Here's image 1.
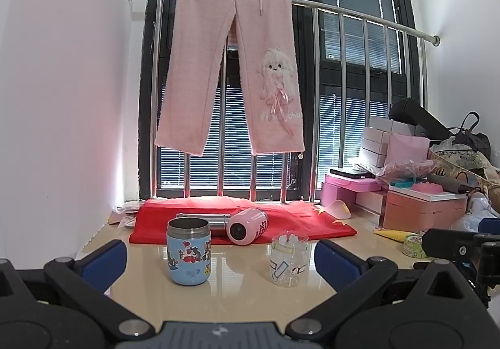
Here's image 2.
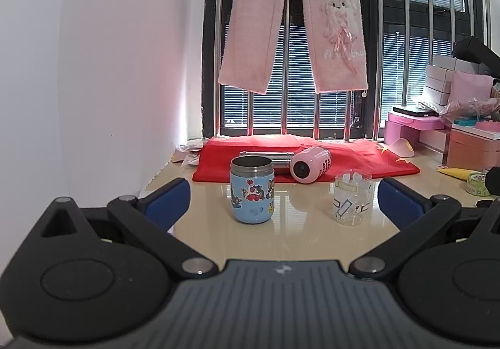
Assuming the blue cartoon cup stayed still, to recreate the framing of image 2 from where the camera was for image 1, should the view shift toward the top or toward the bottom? toward the bottom
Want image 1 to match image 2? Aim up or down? down
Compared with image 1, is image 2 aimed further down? yes
